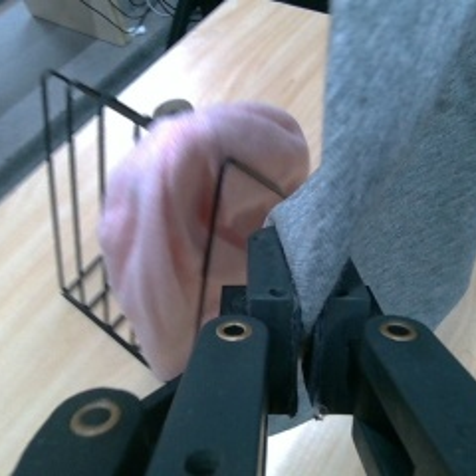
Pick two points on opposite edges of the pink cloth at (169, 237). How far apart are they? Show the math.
Real size ≈ 14.0 cm
Edges: (125, 314), (249, 103)
Size in pixels = √((249 − 125)² + (314 − 103)²) = 245 px
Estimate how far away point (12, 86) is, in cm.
156.1
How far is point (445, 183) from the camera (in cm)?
13.9
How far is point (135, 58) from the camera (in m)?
1.571
